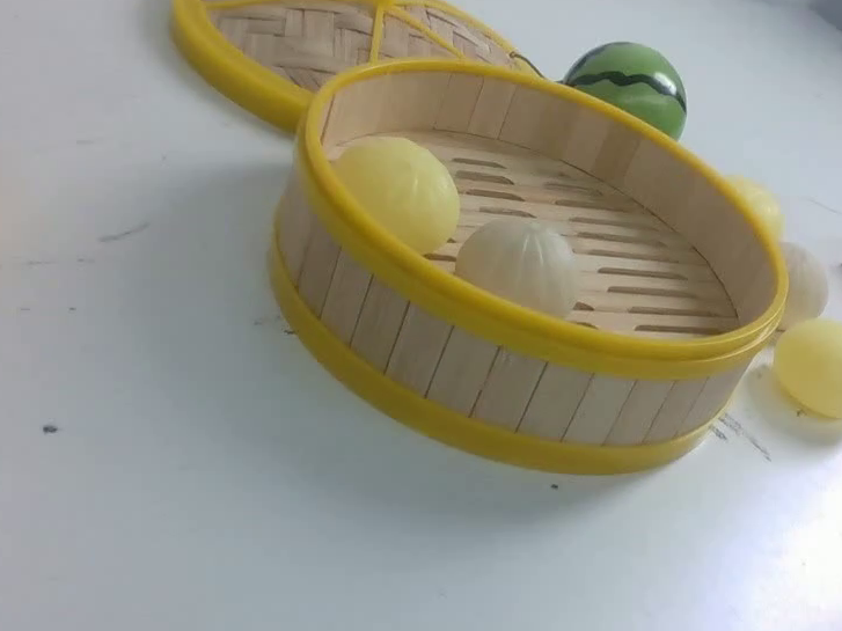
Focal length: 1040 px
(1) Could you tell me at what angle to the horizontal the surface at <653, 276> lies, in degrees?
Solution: 1
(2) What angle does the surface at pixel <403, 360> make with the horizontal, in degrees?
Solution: 90
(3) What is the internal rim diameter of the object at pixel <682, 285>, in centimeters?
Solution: 20.8
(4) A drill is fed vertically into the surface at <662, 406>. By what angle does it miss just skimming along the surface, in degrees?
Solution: 0
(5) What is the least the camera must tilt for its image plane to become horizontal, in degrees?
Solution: 55
